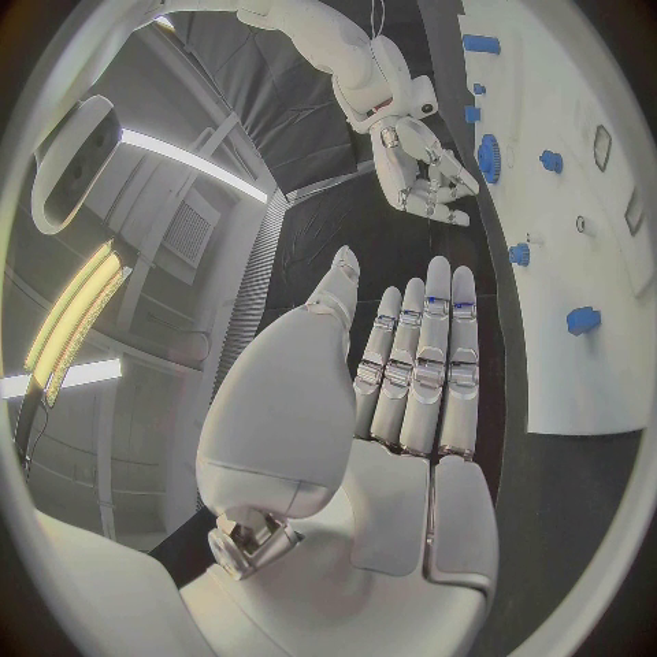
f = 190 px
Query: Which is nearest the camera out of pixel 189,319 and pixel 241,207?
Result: pixel 189,319
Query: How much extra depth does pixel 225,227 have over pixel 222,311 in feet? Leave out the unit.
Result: 1
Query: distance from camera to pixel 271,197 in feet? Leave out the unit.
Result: 6
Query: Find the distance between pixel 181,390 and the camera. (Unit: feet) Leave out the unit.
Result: 5
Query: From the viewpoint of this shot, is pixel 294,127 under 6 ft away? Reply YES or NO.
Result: YES.
